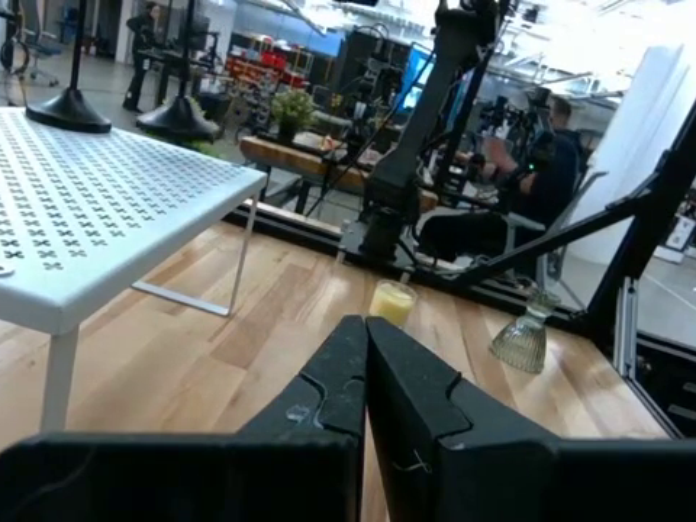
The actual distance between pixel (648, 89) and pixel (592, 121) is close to 40 centimetres.
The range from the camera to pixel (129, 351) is 39 centimetres.
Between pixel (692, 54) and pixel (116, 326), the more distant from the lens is pixel (692, 54).
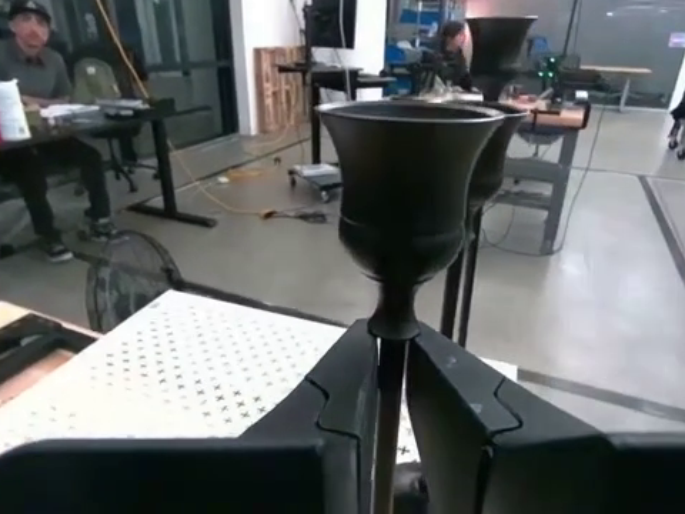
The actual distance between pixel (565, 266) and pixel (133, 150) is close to 375 centimetres.
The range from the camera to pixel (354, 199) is 9 centimetres.
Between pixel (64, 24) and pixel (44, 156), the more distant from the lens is pixel (64, 24).
